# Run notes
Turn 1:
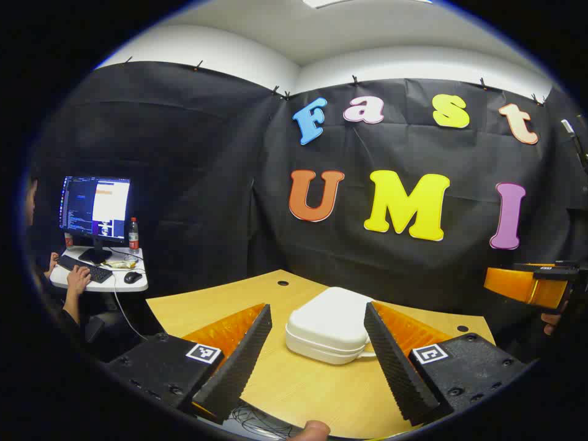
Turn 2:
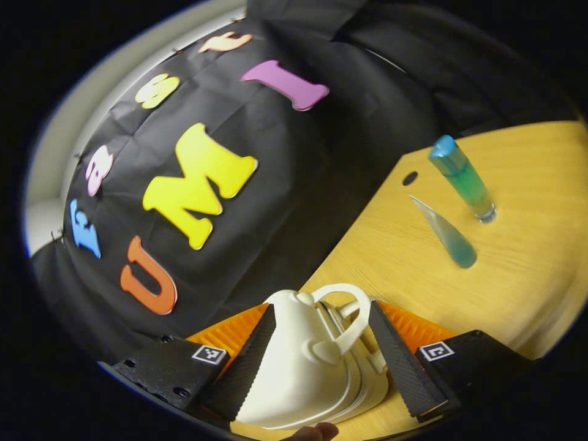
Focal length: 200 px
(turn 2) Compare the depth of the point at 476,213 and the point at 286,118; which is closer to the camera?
point at 476,213
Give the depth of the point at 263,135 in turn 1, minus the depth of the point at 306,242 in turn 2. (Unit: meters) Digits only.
0.538
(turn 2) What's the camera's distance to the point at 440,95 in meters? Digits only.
0.441
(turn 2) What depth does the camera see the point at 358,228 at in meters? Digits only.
0.571
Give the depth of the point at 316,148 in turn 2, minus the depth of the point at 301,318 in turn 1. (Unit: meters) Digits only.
0.157
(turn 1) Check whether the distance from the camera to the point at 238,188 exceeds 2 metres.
no
